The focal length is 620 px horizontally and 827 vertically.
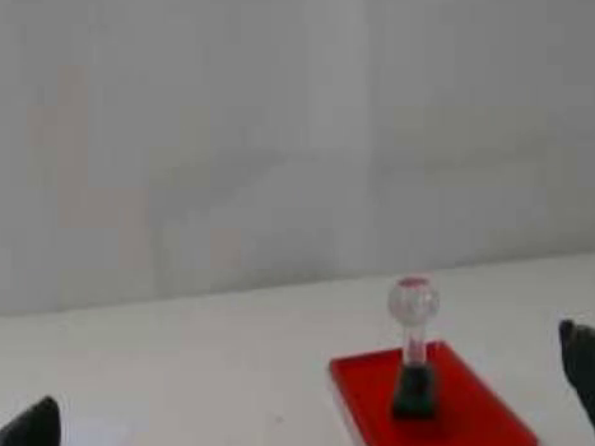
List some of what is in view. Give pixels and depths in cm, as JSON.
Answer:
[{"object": "stamp", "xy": [414, 353], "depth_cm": 38.7}]

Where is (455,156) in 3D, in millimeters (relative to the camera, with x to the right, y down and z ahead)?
(152, -48, 608)

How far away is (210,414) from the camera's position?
0.426 metres

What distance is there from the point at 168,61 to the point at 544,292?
377 millimetres

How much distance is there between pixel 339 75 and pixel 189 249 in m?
0.192

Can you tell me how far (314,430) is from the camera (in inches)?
15.86

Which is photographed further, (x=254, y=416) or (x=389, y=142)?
(x=389, y=142)

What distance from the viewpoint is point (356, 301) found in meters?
0.577

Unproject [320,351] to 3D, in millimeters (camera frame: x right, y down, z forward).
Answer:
(18, 78, 496)

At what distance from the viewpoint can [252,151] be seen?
599 millimetres

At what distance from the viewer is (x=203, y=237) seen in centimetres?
61.1

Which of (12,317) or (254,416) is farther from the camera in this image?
(12,317)

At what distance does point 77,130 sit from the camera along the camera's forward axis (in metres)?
0.588

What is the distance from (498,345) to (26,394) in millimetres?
368

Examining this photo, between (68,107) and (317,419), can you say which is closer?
(317,419)

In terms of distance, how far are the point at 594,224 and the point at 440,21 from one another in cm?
21.8

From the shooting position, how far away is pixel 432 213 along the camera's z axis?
61.7 centimetres

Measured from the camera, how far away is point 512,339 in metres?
0.486
